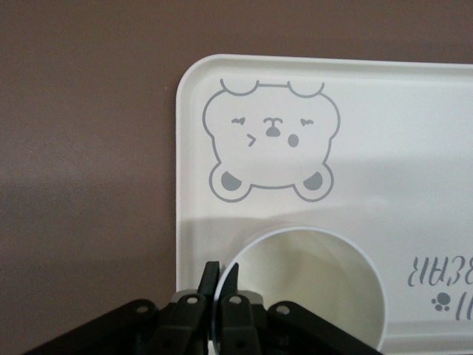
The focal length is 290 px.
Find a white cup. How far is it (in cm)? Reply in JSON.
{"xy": [306, 265], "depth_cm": 20.0}
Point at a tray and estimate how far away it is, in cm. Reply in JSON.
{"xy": [373, 169], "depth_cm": 22.1}
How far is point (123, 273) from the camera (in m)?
0.210
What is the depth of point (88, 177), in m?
0.207
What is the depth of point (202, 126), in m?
0.210
